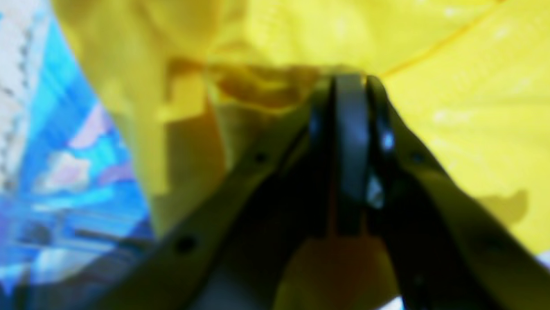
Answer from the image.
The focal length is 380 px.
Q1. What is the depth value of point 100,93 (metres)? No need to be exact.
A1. 0.11 m

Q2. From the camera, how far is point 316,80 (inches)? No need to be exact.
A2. 4 in

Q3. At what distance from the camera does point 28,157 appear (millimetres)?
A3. 117 mm

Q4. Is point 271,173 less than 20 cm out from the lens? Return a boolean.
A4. true

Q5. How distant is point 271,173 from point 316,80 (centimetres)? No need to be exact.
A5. 4 cm

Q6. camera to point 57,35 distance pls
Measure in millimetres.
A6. 108 mm

